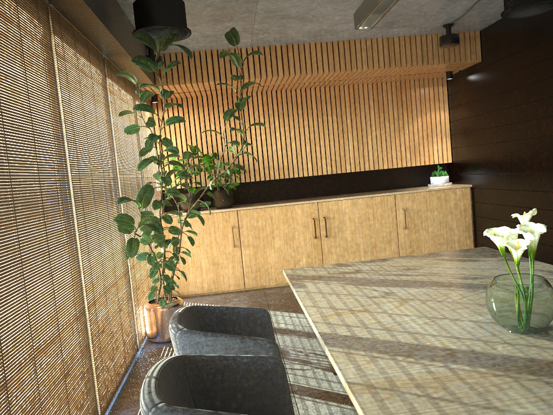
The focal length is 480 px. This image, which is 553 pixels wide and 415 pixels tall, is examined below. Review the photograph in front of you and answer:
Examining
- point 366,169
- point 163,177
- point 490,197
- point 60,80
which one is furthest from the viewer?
point 366,169

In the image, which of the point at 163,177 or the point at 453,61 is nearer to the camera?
the point at 163,177

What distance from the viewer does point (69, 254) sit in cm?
327

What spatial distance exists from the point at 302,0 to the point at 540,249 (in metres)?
4.17

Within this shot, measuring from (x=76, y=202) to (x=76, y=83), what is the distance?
1.00 metres

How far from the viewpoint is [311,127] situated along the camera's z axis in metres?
7.86

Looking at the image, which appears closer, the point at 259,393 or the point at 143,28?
the point at 259,393

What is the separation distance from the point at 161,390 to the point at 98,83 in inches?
132

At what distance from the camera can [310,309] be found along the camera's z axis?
9.32 feet

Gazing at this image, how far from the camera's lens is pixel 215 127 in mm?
7914

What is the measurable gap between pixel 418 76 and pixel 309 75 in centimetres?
205

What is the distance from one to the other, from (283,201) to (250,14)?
10.5 feet

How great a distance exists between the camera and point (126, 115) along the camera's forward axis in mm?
5632

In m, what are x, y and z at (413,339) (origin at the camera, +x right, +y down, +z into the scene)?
(0.63, 0.61, 2.21)

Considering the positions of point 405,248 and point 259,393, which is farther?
point 405,248

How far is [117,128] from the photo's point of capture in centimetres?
507

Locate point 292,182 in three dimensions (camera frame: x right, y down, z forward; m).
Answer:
(0.27, -0.42, 8.09)

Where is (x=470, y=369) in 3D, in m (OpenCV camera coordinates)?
(0.75, 0.63, 1.85)

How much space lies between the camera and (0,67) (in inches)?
99.1

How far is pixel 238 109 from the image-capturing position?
507 centimetres

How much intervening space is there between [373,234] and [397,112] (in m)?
2.17

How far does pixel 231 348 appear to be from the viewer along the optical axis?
2.66 metres

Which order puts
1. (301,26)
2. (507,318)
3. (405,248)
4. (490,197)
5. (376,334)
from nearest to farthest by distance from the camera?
(507,318) < (376,334) < (301,26) < (490,197) < (405,248)
